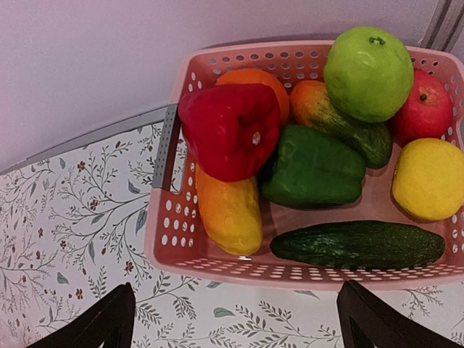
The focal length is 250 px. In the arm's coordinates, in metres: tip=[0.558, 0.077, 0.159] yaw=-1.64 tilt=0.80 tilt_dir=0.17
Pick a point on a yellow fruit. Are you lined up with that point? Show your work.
Yellow fruit: pixel (428, 188)
Going straight down, the gripper lands at: (260, 282)
Offset right in the image ≈ 0.140 m
Offset up in the image ≈ 0.055 m
Image right, in the arm's axes = (cos(yaw), sin(yaw)) = (cos(-1.64), sin(-1.64)) = (-0.069, -0.998)
Image up, in the arm's axes = (-sin(yaw), cos(yaw)) = (0.998, -0.069)
Move = offset right * image right + offset up * image up = 0.140 * (-0.069, -0.998) + 0.055 * (0.998, -0.069) = (0.045, -0.144) m
Goal = tip + move = (0.558, 0.077) + (0.045, -0.144) = (0.603, -0.067) m
Length of the move = sqrt(0.045^2 + (-0.144)^2) = 0.151 m
Lined up (within 0.02 m)? 0.151 >= 0.02, so no
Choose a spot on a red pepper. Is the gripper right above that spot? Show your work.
Red pepper: pixel (230, 132)
Going straight down, the gripper lands at: (260, 282)
Offset right in the image ≈ -0.009 m
Offset up in the image ≈ 0.095 m
Image right, in the arm's axes = (cos(yaw), sin(yaw)) = (cos(-1.64), sin(-1.64)) = (-0.069, -0.998)
Image up, in the arm's axes = (-sin(yaw), cos(yaw)) = (0.998, -0.069)
Move = offset right * image right + offset up * image up = -0.009 * (-0.069, -0.998) + 0.095 * (0.998, -0.069) = (0.095, 0.002) m
Goal = tip + move = (0.558, 0.077) + (0.095, 0.002) = (0.653, 0.079) m
Length of the move = sqrt(0.095^2 + 0.002^2) = 0.095 m
Lined up (within 0.02 m)? 0.095 >= 0.02, so no
